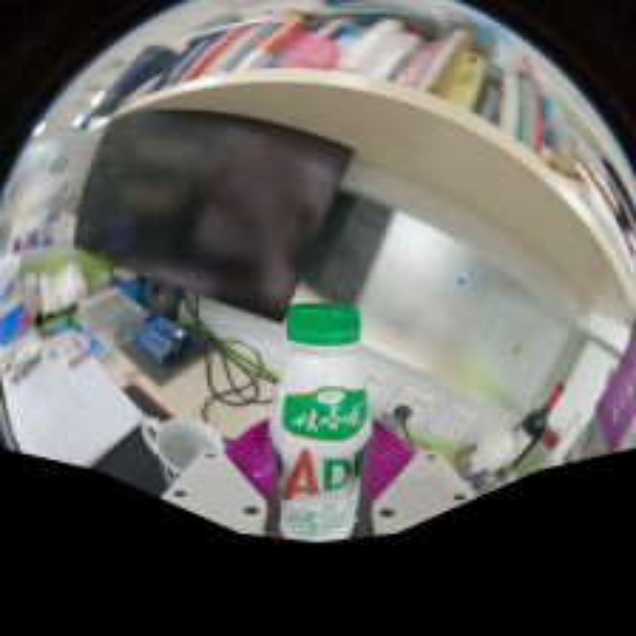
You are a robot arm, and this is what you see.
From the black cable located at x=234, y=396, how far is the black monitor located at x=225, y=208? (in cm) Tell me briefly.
33.9 cm
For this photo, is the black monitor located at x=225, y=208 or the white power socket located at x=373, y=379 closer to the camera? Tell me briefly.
Closer: the black monitor
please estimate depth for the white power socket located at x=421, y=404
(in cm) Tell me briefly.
Maybe 45.1 cm.
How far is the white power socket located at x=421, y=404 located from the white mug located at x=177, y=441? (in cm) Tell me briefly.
Estimated: 43.7 cm.
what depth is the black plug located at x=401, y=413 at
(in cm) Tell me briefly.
Estimated at 45.4 cm.
